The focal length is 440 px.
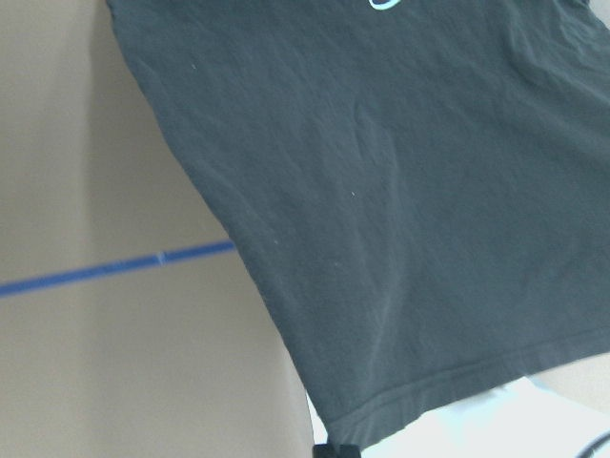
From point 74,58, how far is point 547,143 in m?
0.474

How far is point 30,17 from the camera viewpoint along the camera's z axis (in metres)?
0.336

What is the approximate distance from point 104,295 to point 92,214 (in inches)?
2.63

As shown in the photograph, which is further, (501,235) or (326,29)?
(501,235)

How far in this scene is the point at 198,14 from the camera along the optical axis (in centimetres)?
37.9

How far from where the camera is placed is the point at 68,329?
354 millimetres

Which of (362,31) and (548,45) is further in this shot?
(548,45)

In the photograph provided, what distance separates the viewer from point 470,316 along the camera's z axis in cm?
40.7

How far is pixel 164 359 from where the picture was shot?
370 millimetres

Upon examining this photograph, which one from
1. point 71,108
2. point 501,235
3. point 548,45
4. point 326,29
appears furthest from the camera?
point 548,45

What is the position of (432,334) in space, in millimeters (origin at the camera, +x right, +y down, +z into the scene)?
(112, 90, 390)

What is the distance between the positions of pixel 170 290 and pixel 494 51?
0.424 metres

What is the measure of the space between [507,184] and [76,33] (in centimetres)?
42.3

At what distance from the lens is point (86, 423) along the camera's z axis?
351 mm

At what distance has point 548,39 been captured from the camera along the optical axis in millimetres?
521

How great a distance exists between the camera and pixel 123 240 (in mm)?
370

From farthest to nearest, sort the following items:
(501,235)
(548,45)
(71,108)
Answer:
(548,45) > (501,235) > (71,108)

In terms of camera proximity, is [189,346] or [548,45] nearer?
[189,346]

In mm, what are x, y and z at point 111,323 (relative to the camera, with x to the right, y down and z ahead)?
(-158, 75, 363)

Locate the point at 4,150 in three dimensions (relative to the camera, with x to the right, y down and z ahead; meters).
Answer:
(-0.229, -0.062, 0.336)

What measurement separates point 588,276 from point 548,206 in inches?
3.22

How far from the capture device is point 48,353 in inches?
13.73
